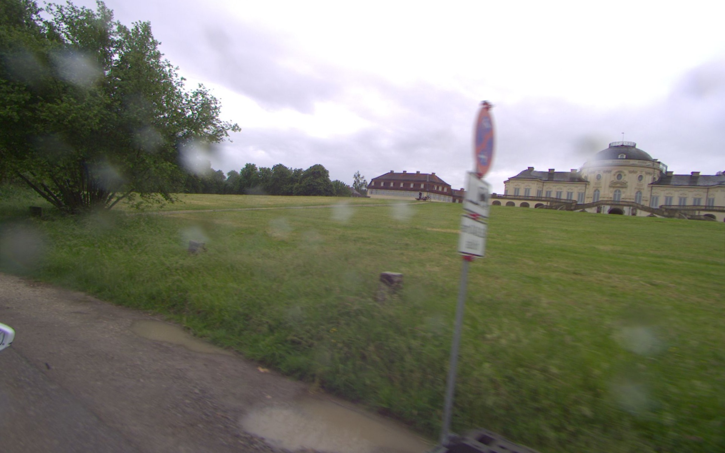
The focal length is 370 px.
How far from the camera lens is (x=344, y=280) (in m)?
6.19

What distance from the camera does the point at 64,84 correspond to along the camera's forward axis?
31.8 ft

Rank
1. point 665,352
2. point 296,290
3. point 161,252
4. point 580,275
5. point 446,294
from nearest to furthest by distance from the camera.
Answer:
point 665,352 < point 446,294 < point 296,290 < point 161,252 < point 580,275

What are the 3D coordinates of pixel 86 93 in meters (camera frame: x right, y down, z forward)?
(-7.28, -3.62, 9.78)

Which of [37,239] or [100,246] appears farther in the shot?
[37,239]

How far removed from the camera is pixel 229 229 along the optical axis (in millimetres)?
13031

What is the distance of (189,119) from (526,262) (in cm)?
1160

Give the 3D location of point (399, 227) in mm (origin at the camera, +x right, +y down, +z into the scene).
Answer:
(1579, -395, 16793)

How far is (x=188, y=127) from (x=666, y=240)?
2012 cm

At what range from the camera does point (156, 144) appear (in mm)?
12233

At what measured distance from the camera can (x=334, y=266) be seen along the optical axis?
6.40 metres

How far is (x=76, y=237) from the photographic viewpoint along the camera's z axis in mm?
9640

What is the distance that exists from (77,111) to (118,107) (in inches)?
79.5

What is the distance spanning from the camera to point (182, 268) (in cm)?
683

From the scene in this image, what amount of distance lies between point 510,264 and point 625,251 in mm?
6044

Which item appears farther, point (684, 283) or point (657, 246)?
point (657, 246)

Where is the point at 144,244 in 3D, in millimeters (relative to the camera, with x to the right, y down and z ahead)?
(-5282, 180, 8944)

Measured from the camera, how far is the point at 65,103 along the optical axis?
9280 mm

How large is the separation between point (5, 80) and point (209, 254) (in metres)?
8.43

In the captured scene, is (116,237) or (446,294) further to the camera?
(116,237)

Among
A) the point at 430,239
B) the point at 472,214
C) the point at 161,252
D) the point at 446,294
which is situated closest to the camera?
the point at 472,214

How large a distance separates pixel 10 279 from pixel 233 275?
14.7ft

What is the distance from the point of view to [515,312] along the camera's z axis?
5211 millimetres
